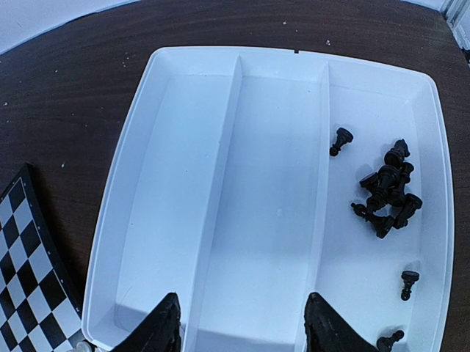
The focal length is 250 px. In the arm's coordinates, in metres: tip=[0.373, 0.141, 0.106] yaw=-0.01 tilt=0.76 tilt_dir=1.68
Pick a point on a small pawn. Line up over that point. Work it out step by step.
Small pawn: pixel (395, 155)
Spot straight below the gripper: (257, 284)
Offset right in the picture ~ 0.122 m
Offset up in the picture ~ 0.093 m
Picture right, in the arm's axes = (cos(yaw), sin(yaw)) = (cos(-0.01), sin(-0.01)) = (1.000, -0.010)
Picture up, in the arm's axes = (-sin(yaw), cos(yaw)) = (0.010, 1.000)
Move = offset right * picture right + offset up * picture up = 0.122 * (1.000, -0.010) + 0.093 * (0.010, 1.000) = (0.123, 0.092) m
Goal = tip + move = (0.373, 0.141) + (0.123, 0.092) = (0.496, 0.233) m
Length of the move = sqrt(0.123**2 + 0.092**2) = 0.154 m
Already lined up (within 0.02 m)? 0.154 >= 0.02, so no
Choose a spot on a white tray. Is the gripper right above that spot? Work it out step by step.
White tray: pixel (225, 213)
Spot straight below the gripper: (257, 284)
Offset right in the picture ~ -0.023 m
Offset up in the picture ~ 0.058 m
Picture right, in the arm's axes = (cos(yaw), sin(yaw)) = (cos(-0.01), sin(-0.01)) = (1.000, -0.010)
Picture up, in the arm's axes = (-sin(yaw), cos(yaw)) = (0.010, 1.000)
Move = offset right * picture right + offset up * picture up = -0.023 * (1.000, -0.010) + 0.058 * (0.010, 1.000) = (-0.022, 0.058) m
Goal = tip + move = (0.373, 0.141) + (-0.022, 0.058) = (0.351, 0.199) m
Length of the move = sqrt((-0.022)**2 + 0.058**2) = 0.062 m
Lined up (within 0.02 m)? 0.062 >= 0.02, so no
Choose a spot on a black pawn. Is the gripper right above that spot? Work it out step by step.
Black pawn: pixel (410, 278)
Spot straight below the gripper: (257, 284)
Offset right in the picture ~ 0.124 m
Offset up in the picture ~ -0.008 m, ignoring height (the point only appears above the landing spot because of the viewpoint)
Picture right, in the arm's axes = (cos(yaw), sin(yaw)) = (cos(-0.01), sin(-0.01)) = (1.000, -0.010)
Picture up, in the arm's axes = (-sin(yaw), cos(yaw)) = (0.010, 1.000)
Move = offset right * picture right + offset up * picture up = 0.124 * (1.000, -0.010) + (-0.008) * (0.010, 1.000) = (0.124, -0.009) m
Goal = tip + move = (0.373, 0.141) + (0.124, -0.009) = (0.497, 0.132) m
Length of the move = sqrt(0.124**2 + (-0.009)**2) = 0.124 m
Lined up (within 0.02 m)? 0.124 >= 0.02, so no
